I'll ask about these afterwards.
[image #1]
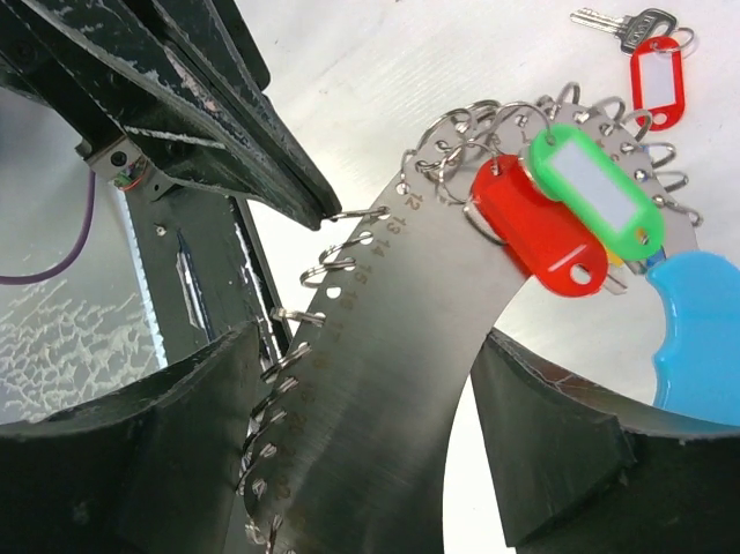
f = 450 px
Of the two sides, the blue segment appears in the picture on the right.
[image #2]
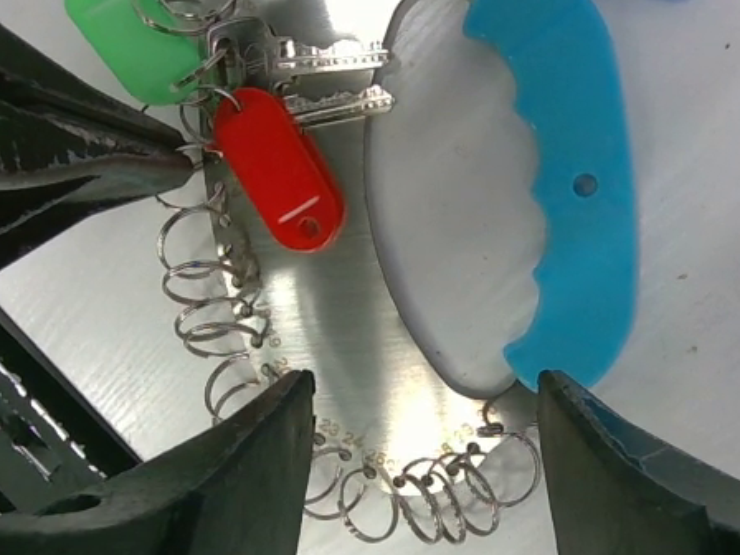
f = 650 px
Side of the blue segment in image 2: right.
